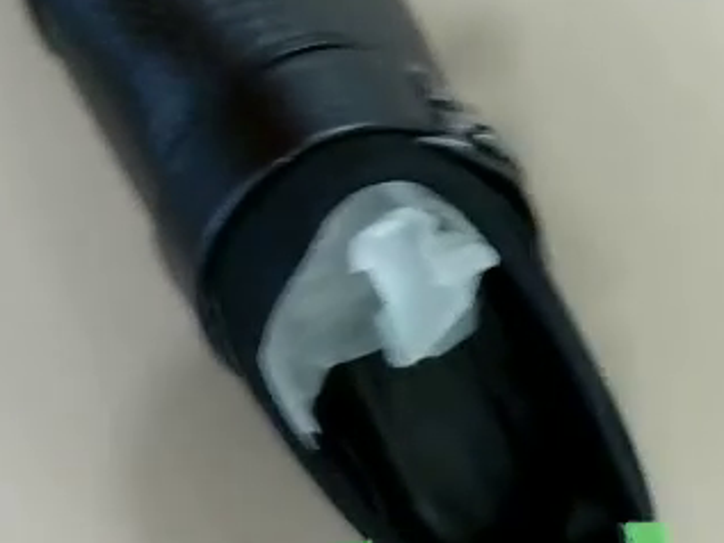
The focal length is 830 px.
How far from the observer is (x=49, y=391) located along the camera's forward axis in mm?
237

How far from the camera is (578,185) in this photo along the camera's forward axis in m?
0.243

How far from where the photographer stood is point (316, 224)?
14.0cm

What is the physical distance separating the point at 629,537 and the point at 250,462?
0.138 meters

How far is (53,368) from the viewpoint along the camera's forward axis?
0.776 feet

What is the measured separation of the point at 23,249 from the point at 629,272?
0.183 metres

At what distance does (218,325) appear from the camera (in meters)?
0.154

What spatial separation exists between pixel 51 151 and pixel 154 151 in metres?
0.084

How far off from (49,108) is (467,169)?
0.138m

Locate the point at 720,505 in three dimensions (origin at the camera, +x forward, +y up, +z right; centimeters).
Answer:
(26.0, -8.1, 12.3)

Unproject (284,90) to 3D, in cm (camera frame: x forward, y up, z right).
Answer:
(14.7, 3.3, -1.4)

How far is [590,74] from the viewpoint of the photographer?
9.42 inches

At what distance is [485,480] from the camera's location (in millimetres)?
181

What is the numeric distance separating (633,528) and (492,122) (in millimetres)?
137

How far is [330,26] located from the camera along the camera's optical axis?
0.516 feet

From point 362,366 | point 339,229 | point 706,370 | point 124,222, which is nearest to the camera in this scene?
point 339,229

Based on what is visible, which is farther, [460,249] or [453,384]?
[453,384]

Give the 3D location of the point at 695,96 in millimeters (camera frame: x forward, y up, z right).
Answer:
(242, 57, 103)

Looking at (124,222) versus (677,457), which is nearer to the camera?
(124,222)

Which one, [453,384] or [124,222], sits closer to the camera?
[453,384]

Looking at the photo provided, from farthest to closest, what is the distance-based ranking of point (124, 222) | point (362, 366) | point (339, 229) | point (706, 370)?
1. point (706, 370)
2. point (124, 222)
3. point (362, 366)
4. point (339, 229)

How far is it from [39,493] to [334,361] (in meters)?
0.129

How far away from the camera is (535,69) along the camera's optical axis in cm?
23.8
